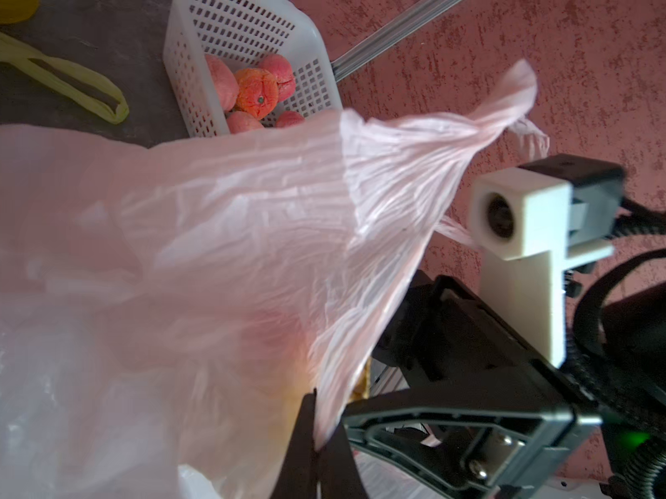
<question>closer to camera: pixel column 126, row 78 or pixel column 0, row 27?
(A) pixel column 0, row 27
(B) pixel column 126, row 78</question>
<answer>A</answer>
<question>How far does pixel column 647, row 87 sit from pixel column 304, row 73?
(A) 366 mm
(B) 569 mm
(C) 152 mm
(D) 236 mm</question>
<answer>B</answer>
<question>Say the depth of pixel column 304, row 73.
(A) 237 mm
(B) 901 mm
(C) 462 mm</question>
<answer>C</answer>
